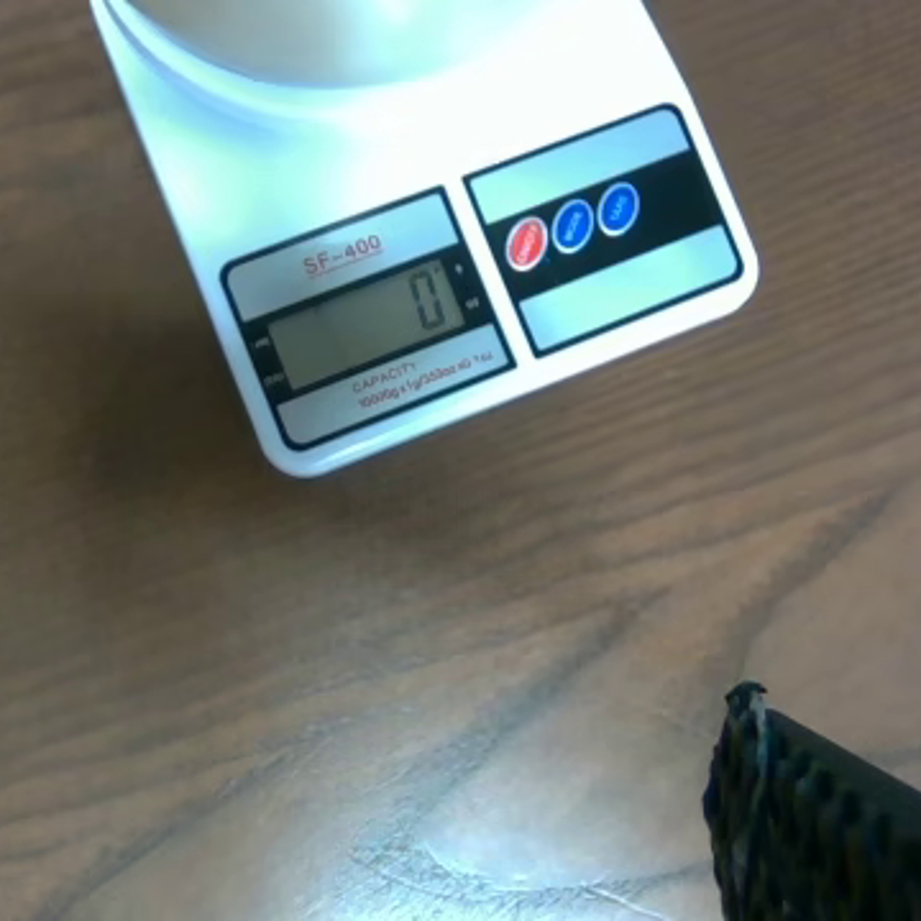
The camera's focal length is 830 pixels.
**Question:** The distance from the gripper fingertips to the white scale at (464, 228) is what? Give it in centimetres.
**Answer:** 17.2 cm

